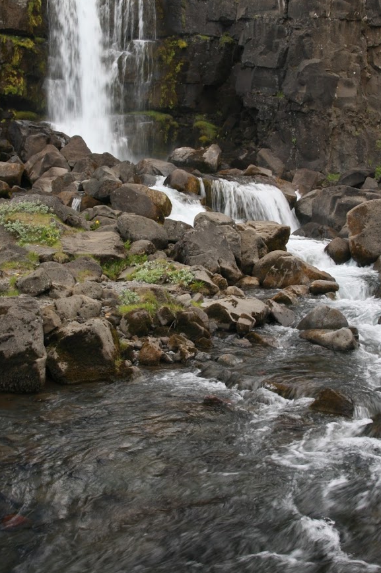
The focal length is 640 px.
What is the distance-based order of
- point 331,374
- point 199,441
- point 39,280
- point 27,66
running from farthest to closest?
1. point 27,66
2. point 39,280
3. point 331,374
4. point 199,441

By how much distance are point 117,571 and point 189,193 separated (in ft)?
53.7

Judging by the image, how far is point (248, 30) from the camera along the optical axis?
27.0 meters

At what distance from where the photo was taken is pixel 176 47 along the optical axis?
92.3 feet

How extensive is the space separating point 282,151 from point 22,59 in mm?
11347

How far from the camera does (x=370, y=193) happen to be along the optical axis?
21535 mm

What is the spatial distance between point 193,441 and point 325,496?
1692 millimetres

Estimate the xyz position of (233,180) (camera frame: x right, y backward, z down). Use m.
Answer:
(1.53, -22.62, -3.78)

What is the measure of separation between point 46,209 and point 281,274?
5629mm

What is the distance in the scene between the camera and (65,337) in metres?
8.52

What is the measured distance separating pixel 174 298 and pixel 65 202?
23.5 feet

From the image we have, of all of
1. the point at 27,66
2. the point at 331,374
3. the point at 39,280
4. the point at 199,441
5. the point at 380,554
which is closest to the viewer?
the point at 380,554

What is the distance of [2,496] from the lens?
19.2 ft

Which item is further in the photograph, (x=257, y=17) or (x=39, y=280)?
(x=257, y=17)

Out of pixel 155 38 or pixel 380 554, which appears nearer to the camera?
pixel 380 554

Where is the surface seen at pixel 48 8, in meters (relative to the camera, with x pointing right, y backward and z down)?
(-5.88, -26.14, -11.50)

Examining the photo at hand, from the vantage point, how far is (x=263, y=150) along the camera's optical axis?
26801 millimetres

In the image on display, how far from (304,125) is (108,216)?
13.4m

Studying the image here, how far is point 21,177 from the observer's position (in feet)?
65.1

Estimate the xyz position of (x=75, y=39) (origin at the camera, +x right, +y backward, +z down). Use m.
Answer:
(-4.87, -26.75, -10.44)

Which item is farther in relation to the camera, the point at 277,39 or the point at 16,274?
the point at 277,39

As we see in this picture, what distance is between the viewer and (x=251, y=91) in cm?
2792

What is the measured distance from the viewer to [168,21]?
92.2ft
